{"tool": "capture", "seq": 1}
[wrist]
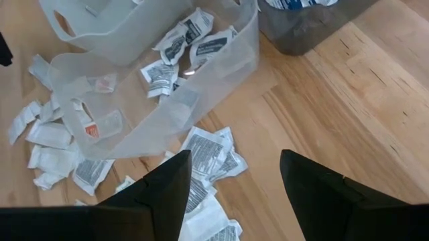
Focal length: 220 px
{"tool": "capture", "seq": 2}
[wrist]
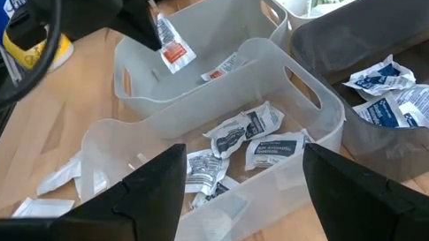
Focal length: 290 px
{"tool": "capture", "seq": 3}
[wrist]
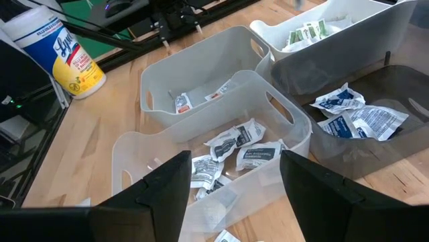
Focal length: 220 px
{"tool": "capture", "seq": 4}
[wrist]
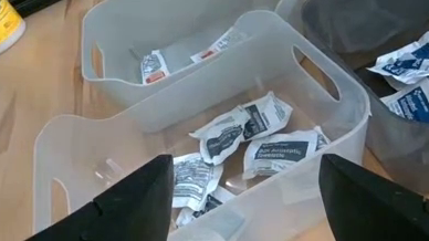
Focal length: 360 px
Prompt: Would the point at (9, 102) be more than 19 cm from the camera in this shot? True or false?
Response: True

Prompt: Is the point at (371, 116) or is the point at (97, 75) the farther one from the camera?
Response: point at (97, 75)

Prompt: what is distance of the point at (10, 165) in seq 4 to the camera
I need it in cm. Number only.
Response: 37.9

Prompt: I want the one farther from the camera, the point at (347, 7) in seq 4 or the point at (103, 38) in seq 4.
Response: point at (103, 38) in seq 4

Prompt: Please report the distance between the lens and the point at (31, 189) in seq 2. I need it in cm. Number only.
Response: 37.1

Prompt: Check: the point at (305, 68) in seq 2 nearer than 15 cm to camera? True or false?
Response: False

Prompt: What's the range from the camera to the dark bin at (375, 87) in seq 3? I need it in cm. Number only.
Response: 28.5

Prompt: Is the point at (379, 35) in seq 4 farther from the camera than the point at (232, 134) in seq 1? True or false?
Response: True

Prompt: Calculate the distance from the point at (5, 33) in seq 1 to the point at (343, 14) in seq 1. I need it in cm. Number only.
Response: 58.3

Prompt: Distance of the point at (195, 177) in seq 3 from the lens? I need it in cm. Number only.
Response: 26.5

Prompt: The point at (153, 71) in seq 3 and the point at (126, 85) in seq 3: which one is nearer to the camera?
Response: point at (153, 71) in seq 3

